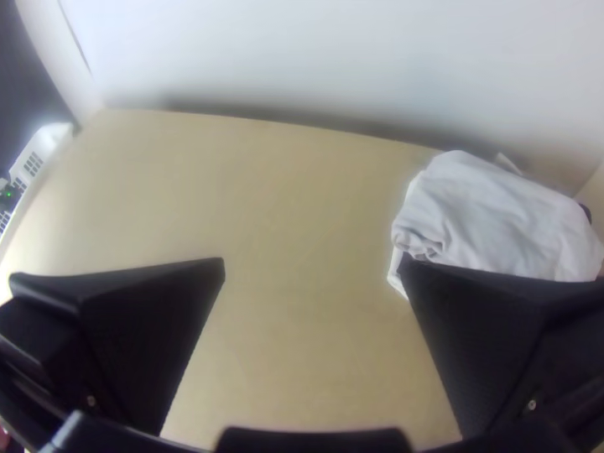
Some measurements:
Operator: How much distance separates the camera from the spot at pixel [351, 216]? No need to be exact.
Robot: 16 in
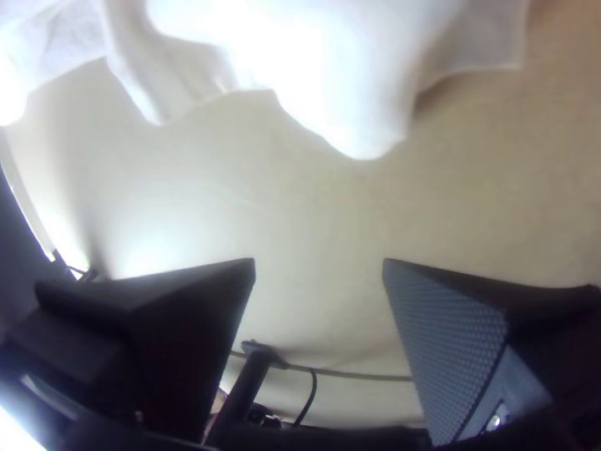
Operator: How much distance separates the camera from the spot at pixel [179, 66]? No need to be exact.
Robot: 5 in
